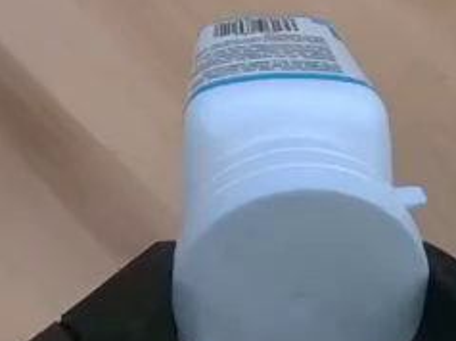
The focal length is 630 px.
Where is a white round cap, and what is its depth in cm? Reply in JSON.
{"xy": [301, 257], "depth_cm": 8.7}
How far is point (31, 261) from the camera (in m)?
0.39
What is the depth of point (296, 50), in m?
0.12
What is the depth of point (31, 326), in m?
0.39
